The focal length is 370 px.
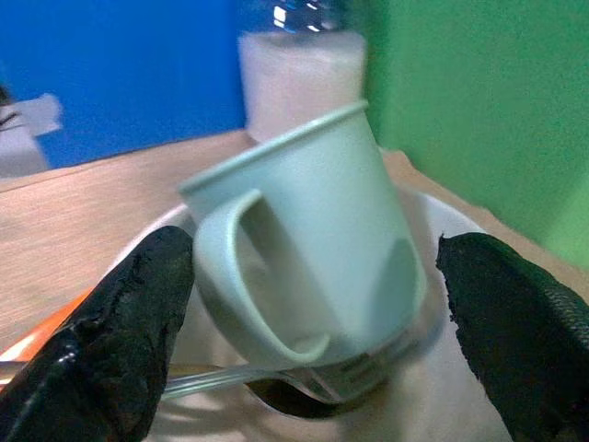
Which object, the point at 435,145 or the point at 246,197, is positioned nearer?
the point at 246,197

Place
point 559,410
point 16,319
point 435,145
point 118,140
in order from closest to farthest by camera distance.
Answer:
point 559,410, point 16,319, point 435,145, point 118,140

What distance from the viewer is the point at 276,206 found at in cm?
10.9

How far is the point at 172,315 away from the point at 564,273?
8.80 inches

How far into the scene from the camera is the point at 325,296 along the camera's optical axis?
0.11m

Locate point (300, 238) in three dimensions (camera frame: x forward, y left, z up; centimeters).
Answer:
(11.1, -0.2, -0.6)

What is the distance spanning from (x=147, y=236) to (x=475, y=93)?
8.75 inches

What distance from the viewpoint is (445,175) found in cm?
27.5

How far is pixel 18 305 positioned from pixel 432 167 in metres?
0.29

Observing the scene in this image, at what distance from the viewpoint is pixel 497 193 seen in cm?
24.1

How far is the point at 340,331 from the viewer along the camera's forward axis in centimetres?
11.1

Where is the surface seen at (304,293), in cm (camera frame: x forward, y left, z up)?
(11.0, -0.3, -2.2)

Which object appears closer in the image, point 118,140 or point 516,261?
point 516,261

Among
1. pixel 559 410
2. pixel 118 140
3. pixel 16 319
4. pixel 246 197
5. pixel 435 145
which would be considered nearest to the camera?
pixel 559 410

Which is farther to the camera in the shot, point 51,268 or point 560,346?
point 51,268

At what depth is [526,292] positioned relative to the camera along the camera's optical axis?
0.07 m

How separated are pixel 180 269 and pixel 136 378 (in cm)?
2.6

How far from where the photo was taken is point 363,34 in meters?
0.30

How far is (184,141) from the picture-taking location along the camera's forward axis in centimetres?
38.6

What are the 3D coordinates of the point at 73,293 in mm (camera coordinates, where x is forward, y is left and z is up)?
(235, 139, -48)

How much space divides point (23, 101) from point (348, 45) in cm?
27.3

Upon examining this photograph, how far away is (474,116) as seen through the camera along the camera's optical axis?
239 millimetres

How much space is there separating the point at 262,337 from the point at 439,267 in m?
0.05
